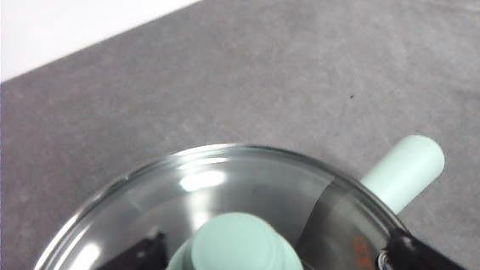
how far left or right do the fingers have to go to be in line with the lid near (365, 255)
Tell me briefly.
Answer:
Close to 36 mm right.
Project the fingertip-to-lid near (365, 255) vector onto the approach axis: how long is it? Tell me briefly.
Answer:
Approximately 33 mm.
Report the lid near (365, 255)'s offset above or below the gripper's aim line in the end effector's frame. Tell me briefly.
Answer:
29 mm down.
